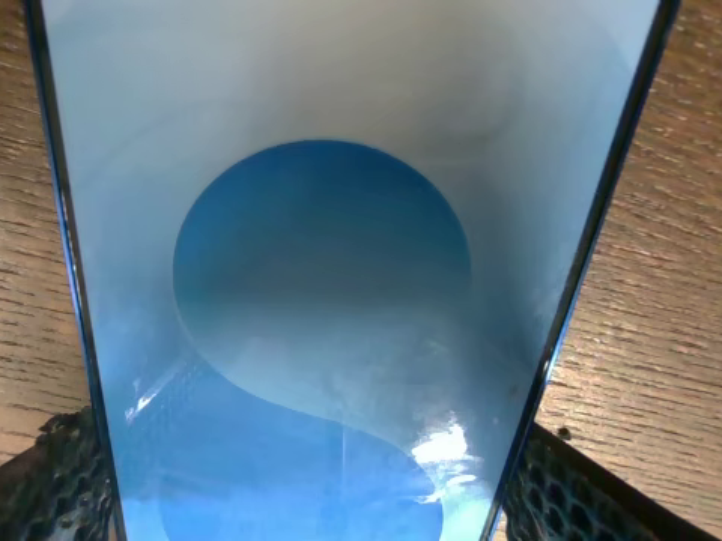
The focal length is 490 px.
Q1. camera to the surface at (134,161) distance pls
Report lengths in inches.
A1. 2.4 inches

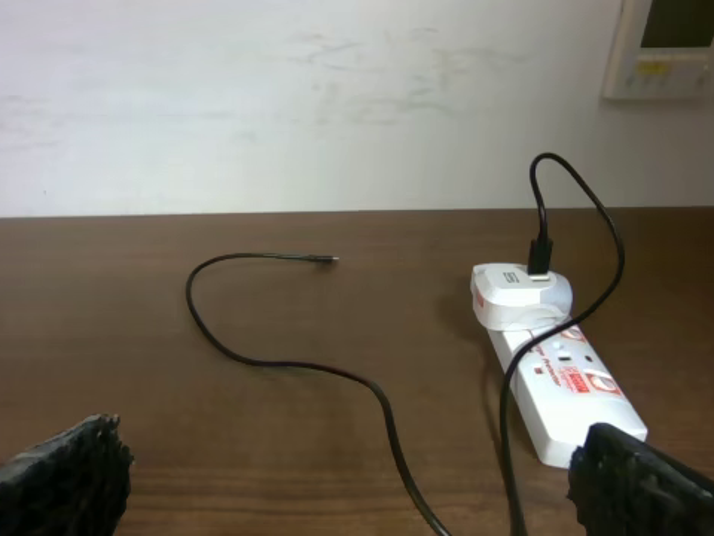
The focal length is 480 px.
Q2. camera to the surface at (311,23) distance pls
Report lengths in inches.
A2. 20.6 inches

